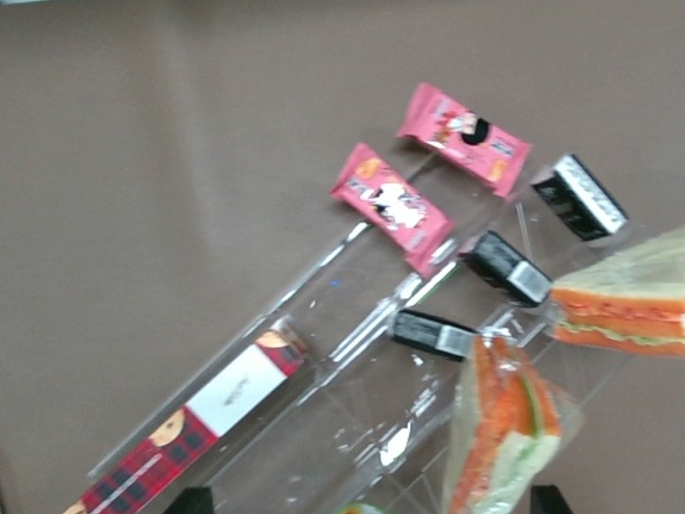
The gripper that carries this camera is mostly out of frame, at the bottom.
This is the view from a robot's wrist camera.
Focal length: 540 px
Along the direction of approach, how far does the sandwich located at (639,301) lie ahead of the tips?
~8.2 in
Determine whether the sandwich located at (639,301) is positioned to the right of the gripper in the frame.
Yes
